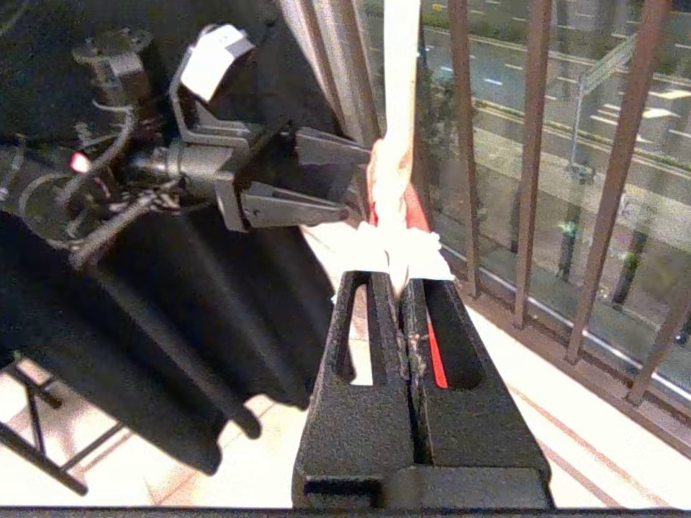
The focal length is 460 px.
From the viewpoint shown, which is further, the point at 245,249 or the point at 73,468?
the point at 73,468

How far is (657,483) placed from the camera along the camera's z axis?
0.764 meters

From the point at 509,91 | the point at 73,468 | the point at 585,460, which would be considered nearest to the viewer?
the point at 509,91

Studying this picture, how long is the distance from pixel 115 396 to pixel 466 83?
2.244 ft

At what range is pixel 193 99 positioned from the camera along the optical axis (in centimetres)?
36.2

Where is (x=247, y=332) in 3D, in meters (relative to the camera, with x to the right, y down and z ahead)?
(-0.132, 0.099, 0.625)

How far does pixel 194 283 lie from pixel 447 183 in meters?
0.582

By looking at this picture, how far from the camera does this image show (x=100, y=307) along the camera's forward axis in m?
0.548

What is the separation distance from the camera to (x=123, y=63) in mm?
321

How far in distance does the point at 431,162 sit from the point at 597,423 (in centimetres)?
59.4

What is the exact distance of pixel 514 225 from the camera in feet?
2.856

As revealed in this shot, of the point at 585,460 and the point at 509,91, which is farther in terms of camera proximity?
the point at 585,460

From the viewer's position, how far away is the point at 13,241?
0.462 m

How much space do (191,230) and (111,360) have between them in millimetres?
196

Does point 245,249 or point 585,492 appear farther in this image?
point 585,492

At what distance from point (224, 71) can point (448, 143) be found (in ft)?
1.995

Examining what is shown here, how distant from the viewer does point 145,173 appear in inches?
13.93

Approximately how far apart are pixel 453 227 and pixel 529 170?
1.021ft

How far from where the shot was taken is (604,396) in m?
0.857

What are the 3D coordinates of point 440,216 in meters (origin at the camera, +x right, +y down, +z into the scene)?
(0.214, -0.096, 1.059)

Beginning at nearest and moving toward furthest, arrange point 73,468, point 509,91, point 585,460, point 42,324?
point 42,324
point 509,91
point 585,460
point 73,468

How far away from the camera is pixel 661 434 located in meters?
0.779

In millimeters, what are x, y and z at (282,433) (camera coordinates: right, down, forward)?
(-183, 501, 1334)
